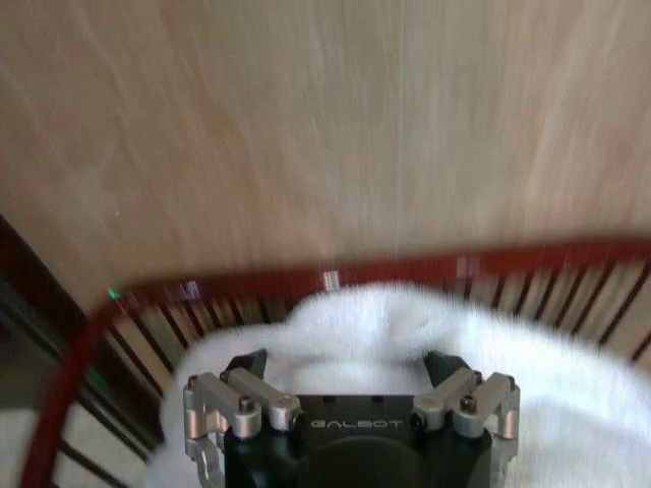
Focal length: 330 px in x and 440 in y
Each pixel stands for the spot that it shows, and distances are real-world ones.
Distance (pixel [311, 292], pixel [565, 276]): 15.8 cm.
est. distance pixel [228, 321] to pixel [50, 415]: 11.2 cm.
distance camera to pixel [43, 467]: 18.8 cm.
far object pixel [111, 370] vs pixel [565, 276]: Pixel [111, 370].
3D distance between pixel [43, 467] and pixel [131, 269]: 9.6 cm.
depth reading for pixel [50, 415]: 20.0 cm.
